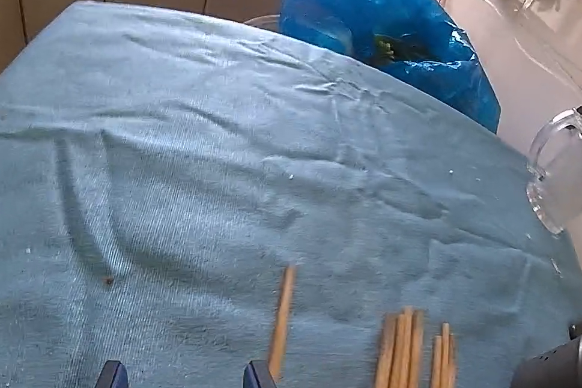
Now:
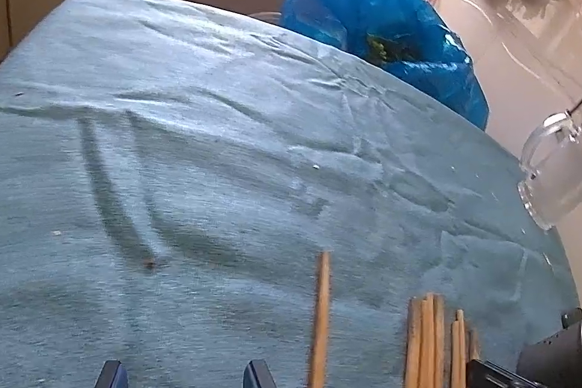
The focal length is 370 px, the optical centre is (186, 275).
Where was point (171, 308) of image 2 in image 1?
[126, 322]
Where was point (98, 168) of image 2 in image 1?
[69, 188]
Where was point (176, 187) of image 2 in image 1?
[141, 204]
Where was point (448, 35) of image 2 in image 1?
[455, 31]
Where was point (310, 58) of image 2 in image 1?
[299, 63]
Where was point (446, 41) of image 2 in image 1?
[452, 37]
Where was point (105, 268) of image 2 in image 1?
[68, 284]
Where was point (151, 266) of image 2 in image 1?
[110, 282]
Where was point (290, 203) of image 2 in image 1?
[258, 217]
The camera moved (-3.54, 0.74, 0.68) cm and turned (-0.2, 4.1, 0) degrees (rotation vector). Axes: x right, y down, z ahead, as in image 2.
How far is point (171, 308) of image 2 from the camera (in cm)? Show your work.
Same point in image 1: (126, 322)
Lens distortion: small
Corrected for the turn = (126, 322) rotated by (0.2, -4.1, 0) degrees = (98, 321)
Parallax in x = 98 − 171 = -73 px
Pixels from centre = 98 − 186 = -88 px
Depth = (focal length × move right − pixels from centre × move ahead) ÷ parallax = (370 × (-3.54) − (-88) × 0.68) ÷ (-73) = (-1309.8 − (-59.84)) ÷ (-73) = -1249.96 ÷ (-73) = 17.1 cm
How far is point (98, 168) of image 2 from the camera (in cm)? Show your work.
Same point in image 1: (69, 188)
Lens distortion: too large to triangulate
Depth by eye ≈ 19.6 cm
